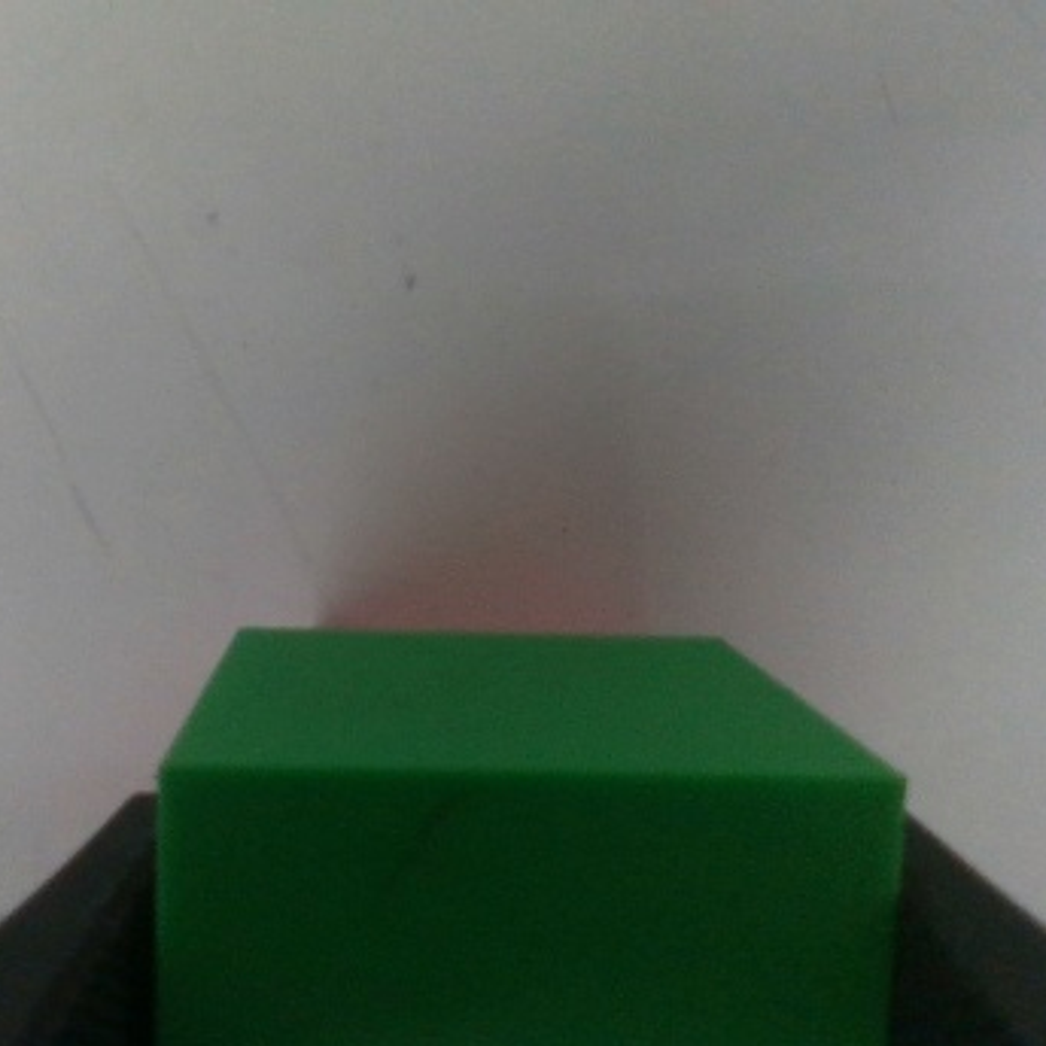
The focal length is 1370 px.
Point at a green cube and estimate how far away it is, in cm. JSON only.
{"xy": [533, 846], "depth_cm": 9.5}
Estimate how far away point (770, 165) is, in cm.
19.5
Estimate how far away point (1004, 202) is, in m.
0.196
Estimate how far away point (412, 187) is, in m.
0.195
